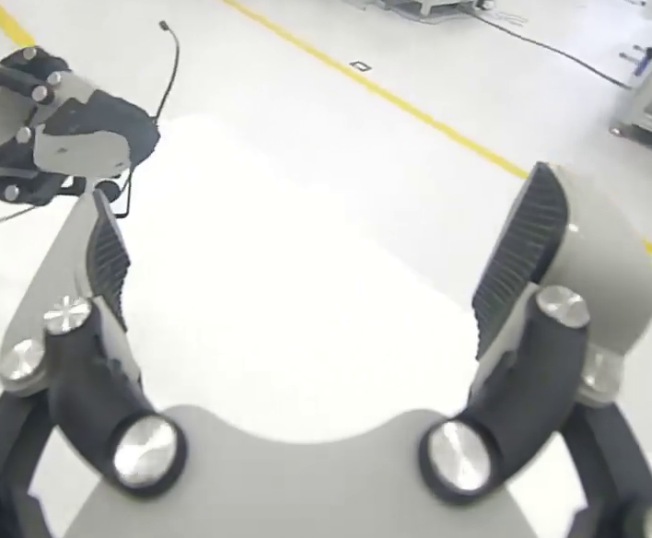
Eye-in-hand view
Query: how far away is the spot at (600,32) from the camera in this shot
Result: 14.1 ft.
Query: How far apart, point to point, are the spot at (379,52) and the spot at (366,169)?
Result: 4.7 ft.
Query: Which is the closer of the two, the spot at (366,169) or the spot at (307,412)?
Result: The spot at (307,412).
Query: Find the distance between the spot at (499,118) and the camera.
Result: 8.0 ft.
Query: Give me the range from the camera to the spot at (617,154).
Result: 8.1 ft.
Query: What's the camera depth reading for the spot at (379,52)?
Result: 8.8 ft.
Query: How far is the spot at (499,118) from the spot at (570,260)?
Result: 9.0 ft.
